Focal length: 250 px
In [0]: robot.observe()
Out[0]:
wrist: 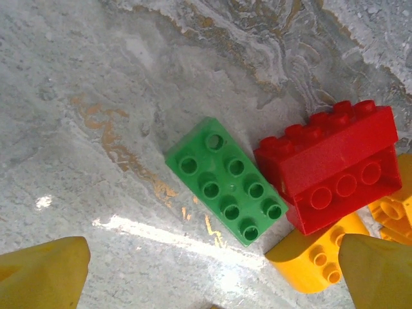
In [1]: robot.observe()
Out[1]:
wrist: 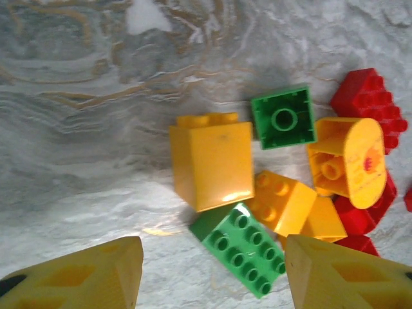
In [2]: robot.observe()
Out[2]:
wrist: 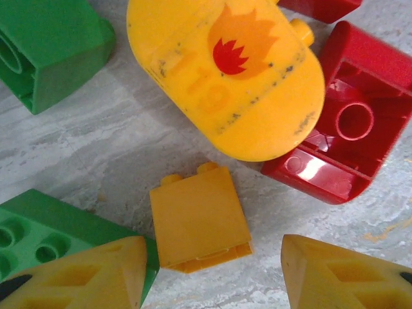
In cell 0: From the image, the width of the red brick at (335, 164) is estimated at 6.5 centimetres.
